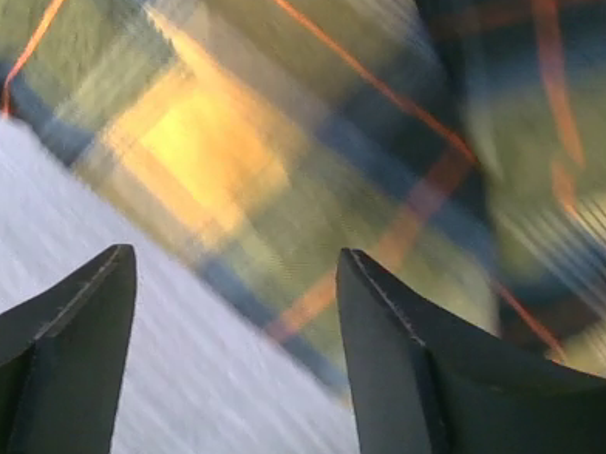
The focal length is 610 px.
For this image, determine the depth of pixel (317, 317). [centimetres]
22.1 centimeters

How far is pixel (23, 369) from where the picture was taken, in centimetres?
7.4 centimeters

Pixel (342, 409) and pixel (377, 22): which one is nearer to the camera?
pixel (377, 22)

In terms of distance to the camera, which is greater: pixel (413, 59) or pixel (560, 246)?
pixel (560, 246)

